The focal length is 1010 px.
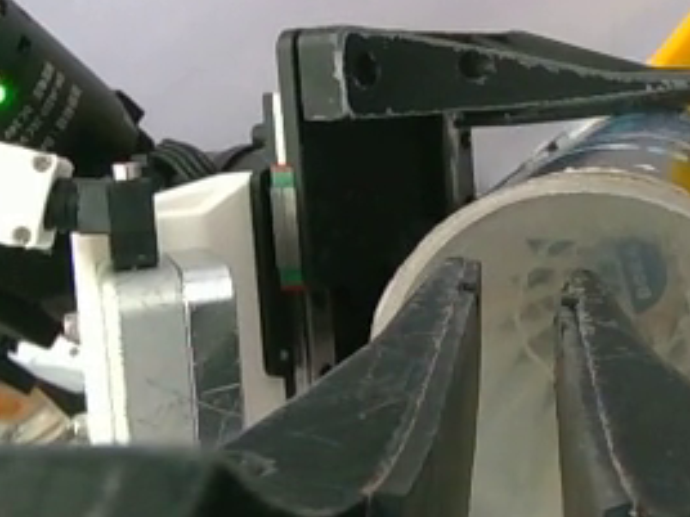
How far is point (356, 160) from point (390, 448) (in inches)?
6.34

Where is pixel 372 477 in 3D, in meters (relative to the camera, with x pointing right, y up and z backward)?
(0.002, -0.016, -0.077)

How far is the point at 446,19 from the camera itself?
2.325ft

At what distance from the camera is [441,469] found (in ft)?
0.301

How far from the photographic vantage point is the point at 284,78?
230 mm

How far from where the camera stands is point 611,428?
85 millimetres

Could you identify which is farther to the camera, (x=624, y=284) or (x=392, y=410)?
(x=624, y=284)

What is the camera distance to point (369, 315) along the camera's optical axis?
0.253 m

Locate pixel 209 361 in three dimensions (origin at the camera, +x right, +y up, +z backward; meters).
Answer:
(-0.024, -0.018, -0.193)

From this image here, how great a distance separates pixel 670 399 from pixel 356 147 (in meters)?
0.155

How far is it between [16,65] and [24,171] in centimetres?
6.6

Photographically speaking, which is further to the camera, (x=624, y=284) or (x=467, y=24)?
(x=467, y=24)

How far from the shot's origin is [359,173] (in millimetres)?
241

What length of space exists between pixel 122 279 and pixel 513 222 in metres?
0.078

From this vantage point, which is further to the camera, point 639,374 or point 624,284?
point 624,284

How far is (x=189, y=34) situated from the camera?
0.694 metres

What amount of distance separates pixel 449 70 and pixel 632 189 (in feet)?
0.347

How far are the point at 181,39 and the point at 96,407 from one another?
1.755 feet

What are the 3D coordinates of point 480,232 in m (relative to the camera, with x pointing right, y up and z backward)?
(0.020, 0.004, -0.148)

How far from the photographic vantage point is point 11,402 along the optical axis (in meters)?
1.001

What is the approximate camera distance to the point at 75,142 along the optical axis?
0.264 meters

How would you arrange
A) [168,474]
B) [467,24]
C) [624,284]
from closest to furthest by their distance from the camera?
[168,474] < [624,284] < [467,24]

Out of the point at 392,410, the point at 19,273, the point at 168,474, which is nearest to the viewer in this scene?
the point at 168,474
